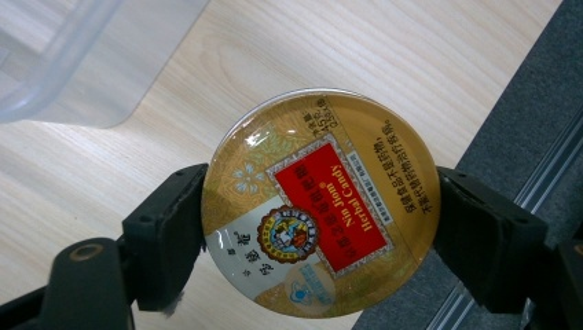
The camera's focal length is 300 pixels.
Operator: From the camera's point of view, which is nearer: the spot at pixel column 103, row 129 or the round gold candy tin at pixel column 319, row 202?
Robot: The round gold candy tin at pixel column 319, row 202.
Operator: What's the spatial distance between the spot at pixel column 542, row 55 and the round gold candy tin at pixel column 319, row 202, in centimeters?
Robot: About 115.6 cm.
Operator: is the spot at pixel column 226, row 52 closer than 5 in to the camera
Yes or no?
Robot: No.
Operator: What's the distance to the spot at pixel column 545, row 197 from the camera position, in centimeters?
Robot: About 90.7 cm.
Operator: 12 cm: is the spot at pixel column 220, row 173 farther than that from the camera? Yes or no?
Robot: No.
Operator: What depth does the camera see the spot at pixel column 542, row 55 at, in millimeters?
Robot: About 890 mm.
